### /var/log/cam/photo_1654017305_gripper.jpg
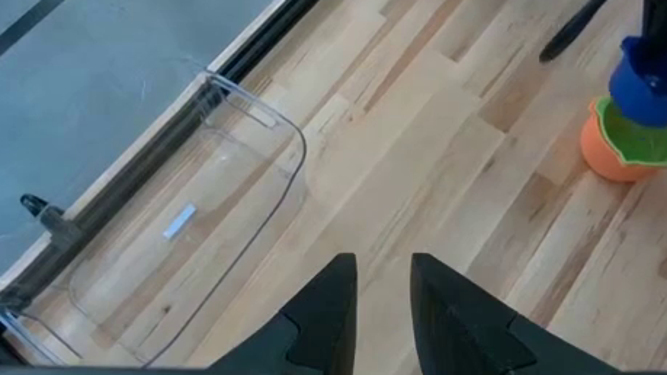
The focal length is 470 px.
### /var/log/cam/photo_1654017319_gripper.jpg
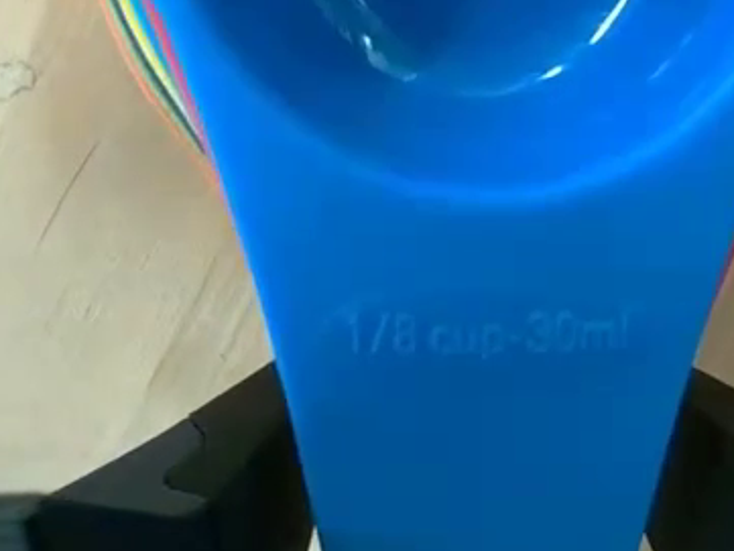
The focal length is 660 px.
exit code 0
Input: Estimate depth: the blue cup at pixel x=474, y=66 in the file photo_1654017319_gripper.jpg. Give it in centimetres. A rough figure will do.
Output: 6
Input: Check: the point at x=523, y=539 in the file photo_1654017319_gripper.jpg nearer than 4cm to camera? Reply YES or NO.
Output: NO
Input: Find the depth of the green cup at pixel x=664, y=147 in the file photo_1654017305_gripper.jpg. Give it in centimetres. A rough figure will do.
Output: 41
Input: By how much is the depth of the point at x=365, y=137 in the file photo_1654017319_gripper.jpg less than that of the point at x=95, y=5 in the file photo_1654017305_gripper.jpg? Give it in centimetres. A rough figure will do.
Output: 169
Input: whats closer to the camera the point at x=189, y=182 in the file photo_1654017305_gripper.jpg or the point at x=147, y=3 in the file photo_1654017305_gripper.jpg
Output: point at x=189, y=182 in the file photo_1654017305_gripper.jpg
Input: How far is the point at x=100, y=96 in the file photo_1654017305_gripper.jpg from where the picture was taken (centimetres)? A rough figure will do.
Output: 159
